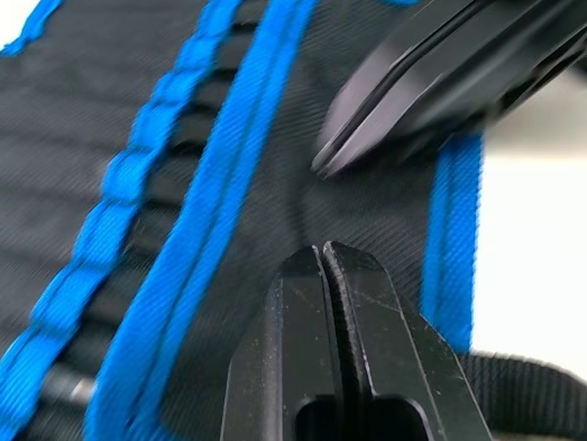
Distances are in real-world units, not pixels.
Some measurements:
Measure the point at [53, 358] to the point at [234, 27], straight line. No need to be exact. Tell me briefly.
~11 centimeters
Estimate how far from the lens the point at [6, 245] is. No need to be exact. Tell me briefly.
Somewhere near 11 centimeters.
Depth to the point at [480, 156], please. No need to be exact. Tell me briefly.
The camera is 11 centimeters from the point at [480, 156].
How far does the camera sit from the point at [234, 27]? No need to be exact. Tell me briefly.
It's about 14 centimeters away.
